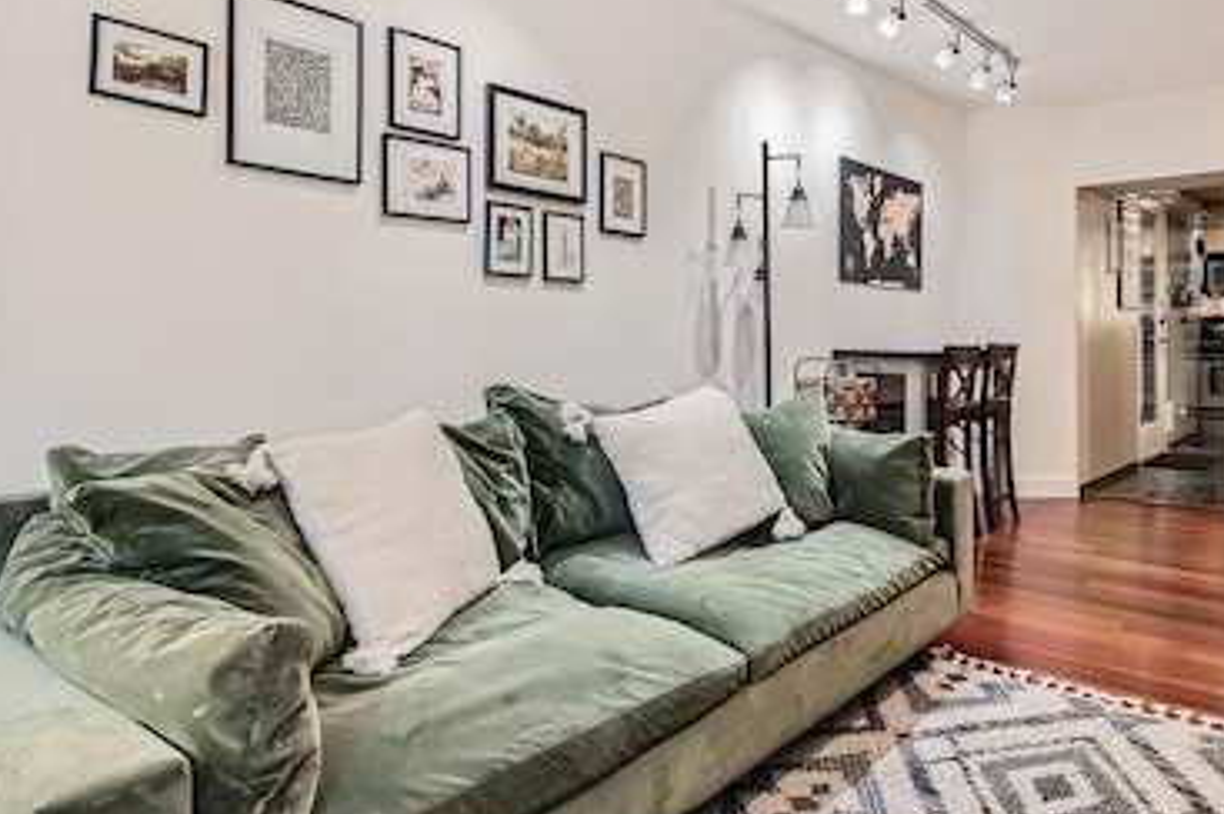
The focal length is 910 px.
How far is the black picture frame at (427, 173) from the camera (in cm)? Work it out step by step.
Edge pixels: (429, 138), (429, 222)
Actual size: about 24.2 cm
Apparent size = 222 - 138 = 84 px
Depth = focal length * actual size / apparent size = 910 * 24.2 / 84 = 262.2 cm
